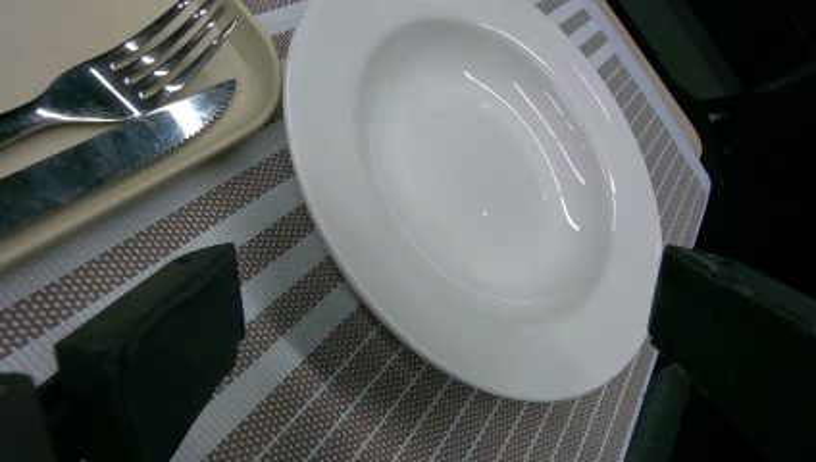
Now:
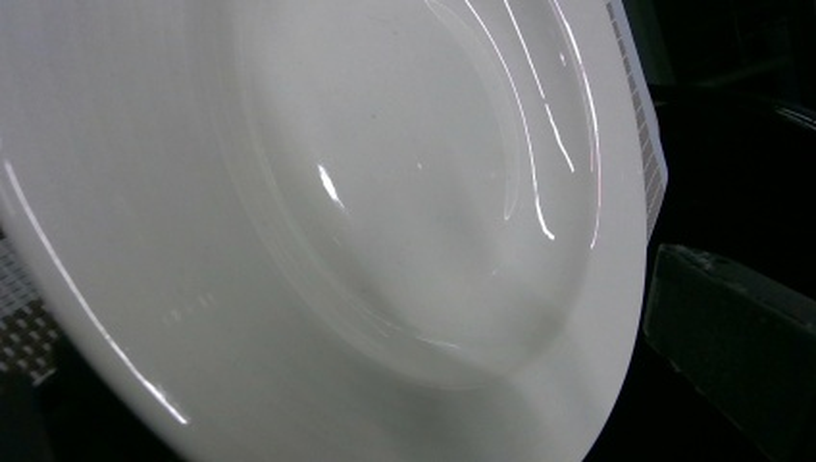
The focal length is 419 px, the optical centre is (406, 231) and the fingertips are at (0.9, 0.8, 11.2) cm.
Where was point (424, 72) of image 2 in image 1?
[472, 144]
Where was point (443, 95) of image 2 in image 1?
[486, 155]
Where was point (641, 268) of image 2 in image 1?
[656, 253]
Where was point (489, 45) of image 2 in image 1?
[519, 121]
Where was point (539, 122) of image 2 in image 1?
[557, 158]
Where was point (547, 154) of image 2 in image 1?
[565, 176]
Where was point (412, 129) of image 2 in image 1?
[468, 177]
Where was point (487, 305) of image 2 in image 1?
[534, 276]
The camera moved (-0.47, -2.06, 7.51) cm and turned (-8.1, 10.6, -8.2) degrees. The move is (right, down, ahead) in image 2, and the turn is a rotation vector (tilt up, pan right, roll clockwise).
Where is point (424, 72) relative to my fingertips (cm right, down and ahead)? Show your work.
In image 1: (472, 144)
Lens distortion: small
With the camera's turn undone = (472, 144) rotated by (8.1, -10.6, 8.2) degrees = (411, 87)
Shift in y = 87 - 72 = 15 px
Pixels from centre = 87 - 231 = -144 px
Depth = (focal length * move down - pixels from centre * move ahead) / shift = (419 * (-2.06) - (-144) * 7.51) / 15 = (-863.14 - (-1081.44)) / 15 = 218.3 / 15 = 14.6 cm
Right of the camera = (x - centre x) * depth / focal length = (424 - 406) * 14.6 / 419 = 0.6 cm
Down from the camera = (y - centre y) * depth / focal length = (72 - 231) * 14.6 / 419 = -5.5 cm
Offset = (right, down, depth) - fingertips = (0.6, -5.5, 14.6) - (0.9, 0.8, 11.2) = (-0.3, -6.3, 3.4) cm
If I closed now, would that point be between the fingertips? no
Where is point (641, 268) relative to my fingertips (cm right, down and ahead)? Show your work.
In image 1: (656, 253)
Lens distortion: small
With the camera's turn undone = (656, 253) rotated by (8.1, -10.6, 8.2) degrees = (559, 222)
Shift in x = 559 - 641 = -82 px
Pixels from centre = 559 - 406 = 153 px
Depth = (focal length * move right - pixels from centre * move ahead) / shift = (419 * (-0.47) - 153 * 7.51) / (-82) = (-196.93 - 1149.03) / (-82) = -1345.96 / (-82) = 16.4 cm
Right of the camera: about 9.3 cm
Down from the camera: about 1.5 cm
Offset = (right, down, depth) - fingertips = (9.3, 1.5, 16.4) - (0.9, 0.8, 11.2) = (8.4, 0.7, 5.2) cm
If I closed now, would that point be between the fingertips? no
